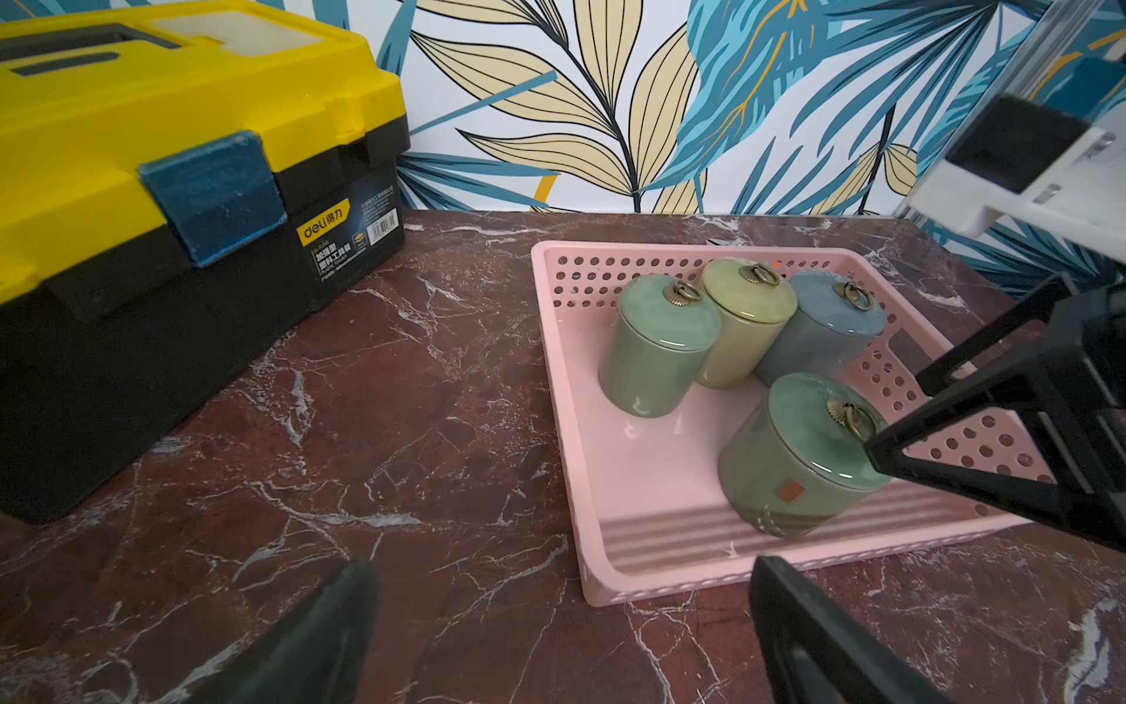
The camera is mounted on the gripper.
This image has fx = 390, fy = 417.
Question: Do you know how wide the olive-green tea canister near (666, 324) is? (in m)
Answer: 0.071 m

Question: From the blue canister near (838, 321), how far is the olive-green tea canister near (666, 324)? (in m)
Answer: 0.153 m

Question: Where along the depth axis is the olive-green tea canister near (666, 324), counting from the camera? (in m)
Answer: 0.283 m

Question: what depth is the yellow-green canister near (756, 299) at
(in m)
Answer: 0.314 m

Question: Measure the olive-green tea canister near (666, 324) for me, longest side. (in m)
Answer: 0.109 m

